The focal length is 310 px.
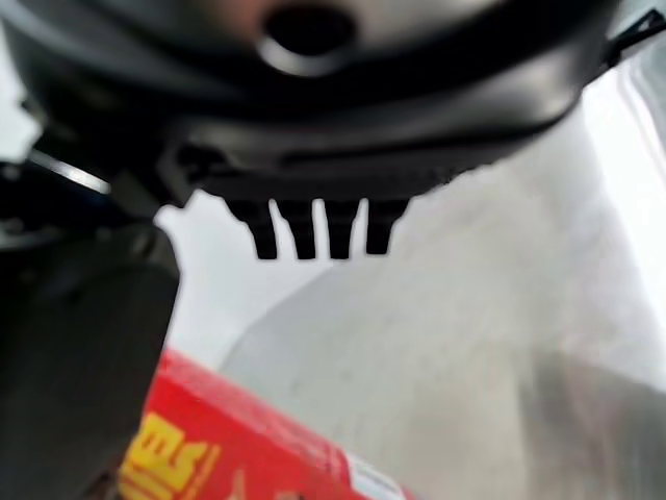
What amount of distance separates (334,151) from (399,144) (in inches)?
0.51

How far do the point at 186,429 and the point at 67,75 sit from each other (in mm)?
145

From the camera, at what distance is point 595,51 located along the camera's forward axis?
56mm

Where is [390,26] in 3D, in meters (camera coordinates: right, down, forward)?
(0.010, -0.039, 0.052)

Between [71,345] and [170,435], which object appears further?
[170,435]

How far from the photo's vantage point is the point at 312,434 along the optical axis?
18.3 cm

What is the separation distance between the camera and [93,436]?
7.7cm

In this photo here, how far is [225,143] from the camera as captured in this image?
0.062 meters

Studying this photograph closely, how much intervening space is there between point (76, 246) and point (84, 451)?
5.2 cm

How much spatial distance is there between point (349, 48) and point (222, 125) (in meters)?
0.027

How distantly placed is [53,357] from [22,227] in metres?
0.027

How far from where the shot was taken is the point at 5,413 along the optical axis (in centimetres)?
6.9

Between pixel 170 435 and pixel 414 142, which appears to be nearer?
pixel 414 142

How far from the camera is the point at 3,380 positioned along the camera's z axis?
6.6 cm

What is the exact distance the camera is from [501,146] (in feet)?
0.204

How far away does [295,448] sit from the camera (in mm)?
162

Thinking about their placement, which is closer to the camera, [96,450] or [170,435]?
[96,450]

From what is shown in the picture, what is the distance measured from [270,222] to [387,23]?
8.4cm

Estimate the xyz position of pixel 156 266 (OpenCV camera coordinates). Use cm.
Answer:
(-4.4, 0.1, 7.8)

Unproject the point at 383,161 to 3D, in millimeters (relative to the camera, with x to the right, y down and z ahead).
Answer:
(11, -21, 67)

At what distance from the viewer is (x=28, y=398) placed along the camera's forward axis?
63 mm
